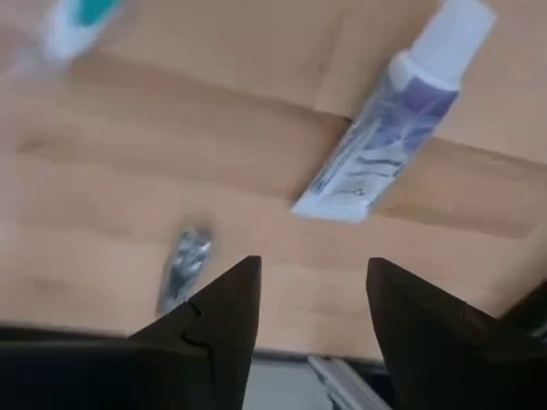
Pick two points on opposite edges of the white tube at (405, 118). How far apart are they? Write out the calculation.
Physical span ≈ 2.6 cm
Edges: (370, 95), (431, 135)
Span in pixels = sqrt((431 - 370)^2 + (135 - 95)^2) = 73 px
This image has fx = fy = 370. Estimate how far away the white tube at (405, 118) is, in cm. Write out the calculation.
Depth = focal length * physical span / span in pixels = 370 * 2.6 / 73 = 13.2 cm
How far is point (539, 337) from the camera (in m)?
0.237
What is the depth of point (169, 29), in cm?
11.7
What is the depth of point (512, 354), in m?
0.056
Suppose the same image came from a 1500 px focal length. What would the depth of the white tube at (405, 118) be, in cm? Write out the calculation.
Depth = focal length * physical span / span in pixels = 1500 * 2.6 / 73 = 53.4 cm
